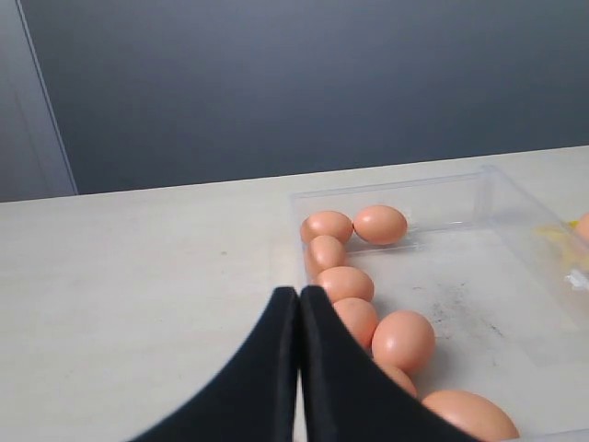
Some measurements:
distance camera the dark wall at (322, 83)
0.902 m.
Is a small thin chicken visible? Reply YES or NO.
NO.
